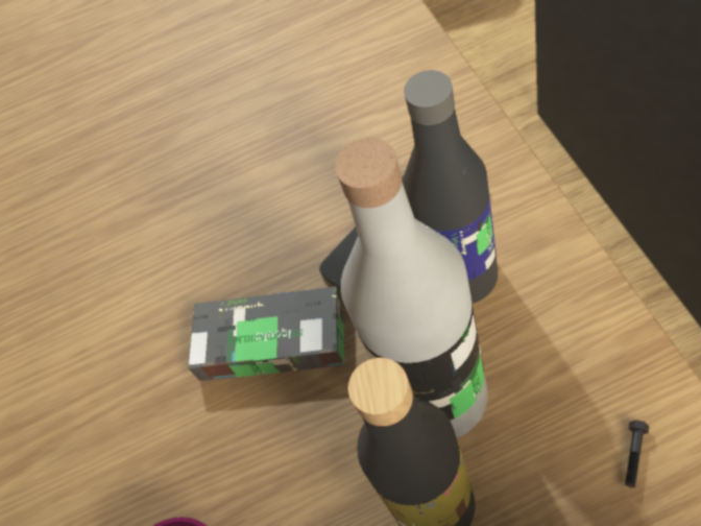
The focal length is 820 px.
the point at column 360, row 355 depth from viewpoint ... 68 centimetres
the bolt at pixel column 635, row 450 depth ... 58 centimetres
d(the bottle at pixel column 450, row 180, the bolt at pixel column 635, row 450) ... 24 centimetres
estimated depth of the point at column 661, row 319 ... 139 centimetres
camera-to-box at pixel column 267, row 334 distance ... 67 centimetres
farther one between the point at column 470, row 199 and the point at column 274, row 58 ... The point at column 274, row 58
